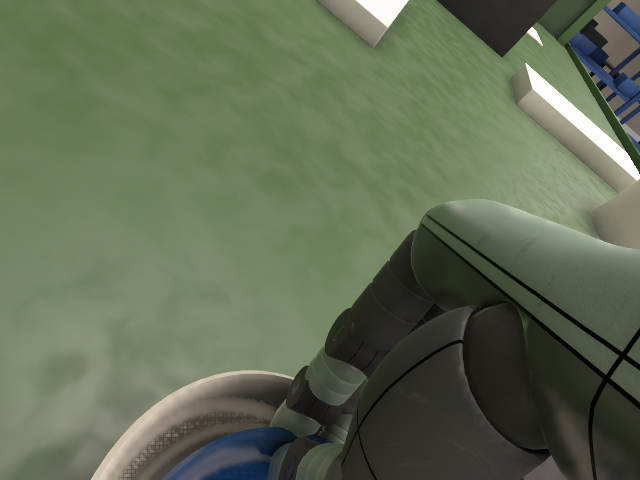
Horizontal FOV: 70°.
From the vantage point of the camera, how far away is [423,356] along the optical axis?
9.4cm

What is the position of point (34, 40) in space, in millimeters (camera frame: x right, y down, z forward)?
(-206, -144, 327)

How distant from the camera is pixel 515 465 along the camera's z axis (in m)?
0.086

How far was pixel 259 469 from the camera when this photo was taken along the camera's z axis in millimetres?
189

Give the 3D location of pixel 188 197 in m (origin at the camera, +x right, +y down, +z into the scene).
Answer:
(-0.093, -0.030, 0.320)

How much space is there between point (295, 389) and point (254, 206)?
19.7 cm

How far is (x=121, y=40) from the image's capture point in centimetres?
38.3

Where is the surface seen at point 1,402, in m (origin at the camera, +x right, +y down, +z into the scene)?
(-0.134, 0.069, 0.192)

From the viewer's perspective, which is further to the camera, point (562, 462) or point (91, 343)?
point (91, 343)

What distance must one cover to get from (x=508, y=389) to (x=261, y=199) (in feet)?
0.979

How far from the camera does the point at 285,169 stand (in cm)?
40.5

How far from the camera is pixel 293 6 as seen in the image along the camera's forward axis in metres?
0.653

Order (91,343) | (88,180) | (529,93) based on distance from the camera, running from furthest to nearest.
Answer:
(529,93), (88,180), (91,343)

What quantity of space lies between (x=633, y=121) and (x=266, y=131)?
12.382 m

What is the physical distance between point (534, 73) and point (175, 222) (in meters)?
1.200

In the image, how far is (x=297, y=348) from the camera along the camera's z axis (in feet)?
0.968

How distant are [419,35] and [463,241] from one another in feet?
3.176

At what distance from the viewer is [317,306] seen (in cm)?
32.7

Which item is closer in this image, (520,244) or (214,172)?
(520,244)

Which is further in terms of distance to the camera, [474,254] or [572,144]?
[572,144]

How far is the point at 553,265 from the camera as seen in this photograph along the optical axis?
0.283ft

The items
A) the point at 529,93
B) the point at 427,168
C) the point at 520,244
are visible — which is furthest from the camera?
the point at 529,93

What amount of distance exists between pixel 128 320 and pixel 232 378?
87 millimetres
